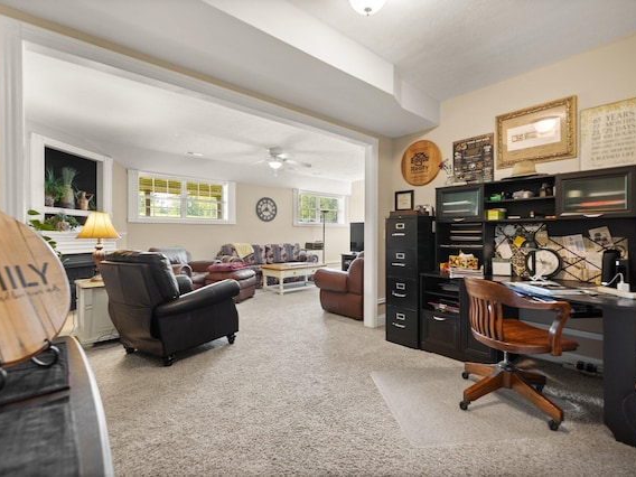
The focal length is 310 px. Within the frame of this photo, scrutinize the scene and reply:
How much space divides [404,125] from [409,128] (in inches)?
4.2

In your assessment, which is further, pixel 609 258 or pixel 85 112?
pixel 85 112

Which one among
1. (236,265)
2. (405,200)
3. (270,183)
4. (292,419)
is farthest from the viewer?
(270,183)

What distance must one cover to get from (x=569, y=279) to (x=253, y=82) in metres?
3.14

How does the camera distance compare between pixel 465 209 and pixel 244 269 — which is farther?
pixel 244 269

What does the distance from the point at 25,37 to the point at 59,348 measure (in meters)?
1.94

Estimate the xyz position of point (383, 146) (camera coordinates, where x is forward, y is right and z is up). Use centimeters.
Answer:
(391, 84, 118)

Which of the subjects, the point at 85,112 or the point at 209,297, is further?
the point at 85,112

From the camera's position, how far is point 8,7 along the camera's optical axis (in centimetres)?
176

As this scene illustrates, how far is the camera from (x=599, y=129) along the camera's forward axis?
2.39 meters

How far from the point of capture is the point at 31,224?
95.0 inches

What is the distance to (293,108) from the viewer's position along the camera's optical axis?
3.08m

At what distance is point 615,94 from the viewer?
7.61 feet

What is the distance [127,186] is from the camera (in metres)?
5.78

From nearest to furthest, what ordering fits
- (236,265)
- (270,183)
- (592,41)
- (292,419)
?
1. (292,419)
2. (592,41)
3. (236,265)
4. (270,183)

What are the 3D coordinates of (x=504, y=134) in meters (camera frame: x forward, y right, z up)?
(2.94, 1.82, 1.01)

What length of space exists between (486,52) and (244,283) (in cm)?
448

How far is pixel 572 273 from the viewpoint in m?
2.54

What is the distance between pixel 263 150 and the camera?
5576mm

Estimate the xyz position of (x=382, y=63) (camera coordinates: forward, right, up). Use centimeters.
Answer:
(265, 56, 151)

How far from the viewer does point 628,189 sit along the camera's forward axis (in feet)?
6.88

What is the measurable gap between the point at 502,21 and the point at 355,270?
2850 millimetres

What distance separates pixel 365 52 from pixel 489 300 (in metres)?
2.12
